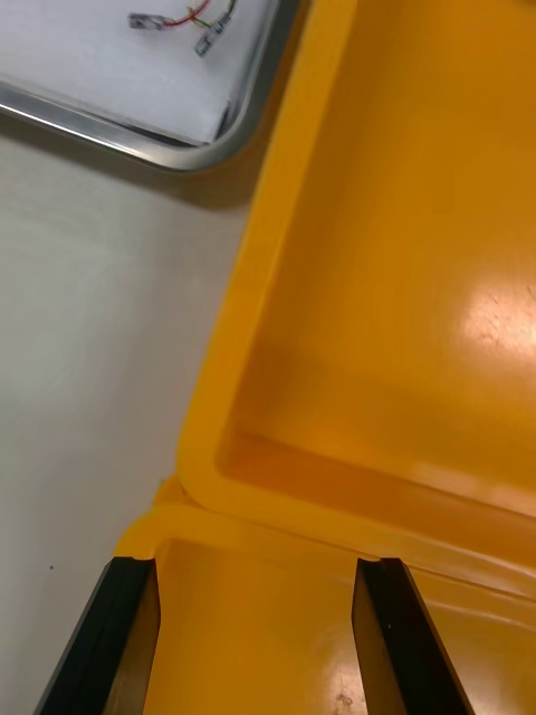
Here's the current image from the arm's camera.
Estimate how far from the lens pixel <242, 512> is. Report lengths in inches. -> ~7.2 inches
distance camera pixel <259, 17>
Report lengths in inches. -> ~9.0 inches
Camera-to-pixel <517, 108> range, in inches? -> ~9.3 inches
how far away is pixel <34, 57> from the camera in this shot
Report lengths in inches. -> ~8.9 inches
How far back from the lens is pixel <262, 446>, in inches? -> ~9.4 inches
